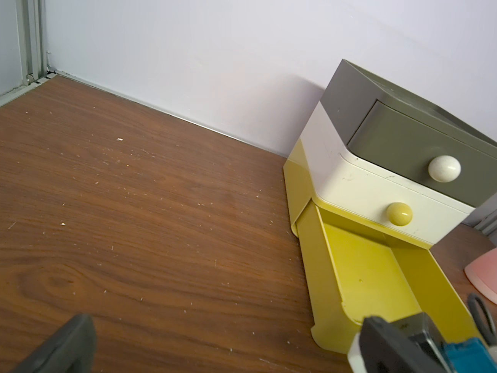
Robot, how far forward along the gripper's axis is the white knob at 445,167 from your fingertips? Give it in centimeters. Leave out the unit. 19.8
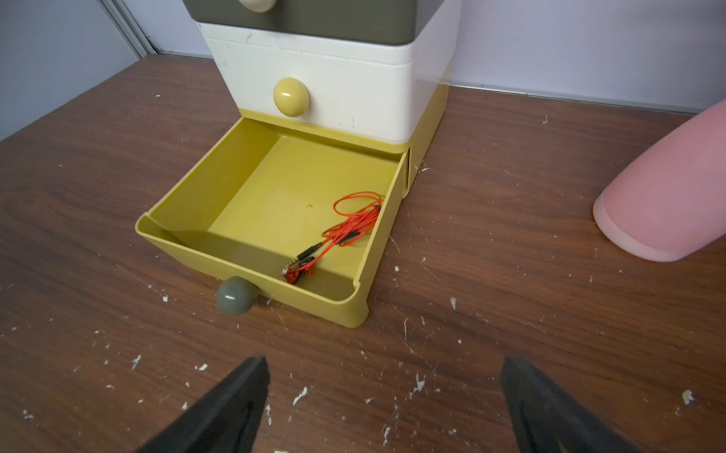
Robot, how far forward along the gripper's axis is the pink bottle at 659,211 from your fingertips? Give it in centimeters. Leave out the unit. 13.3
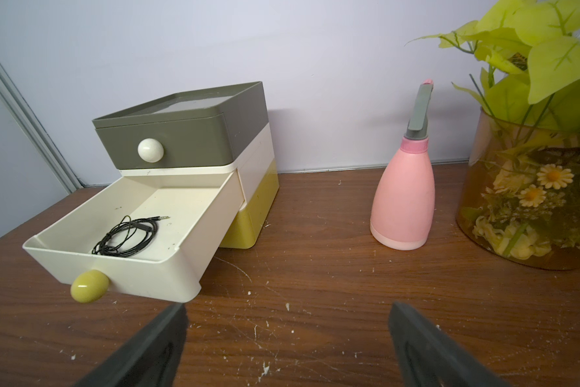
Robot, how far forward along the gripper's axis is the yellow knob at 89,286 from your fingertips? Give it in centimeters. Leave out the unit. 9.3
